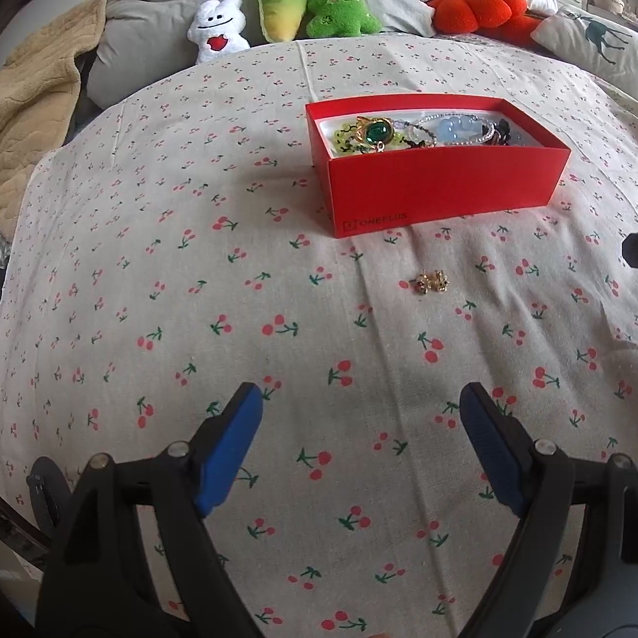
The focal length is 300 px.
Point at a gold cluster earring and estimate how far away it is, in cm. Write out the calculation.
Pixel: (436, 282)
Endpoints: (414, 282), (449, 281)
Apparent span = √((449 - 414)² + (282 - 281)²) = 35 px
Real span ≈ 2.0 cm
Depth = focal length · real span / apparent span = 300 · 2.0 / 35 = 17.1 cm
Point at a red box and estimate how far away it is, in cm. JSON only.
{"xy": [389, 189], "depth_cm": 16.0}
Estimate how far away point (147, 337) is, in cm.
14.5
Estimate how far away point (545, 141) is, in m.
0.176
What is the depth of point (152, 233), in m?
0.185
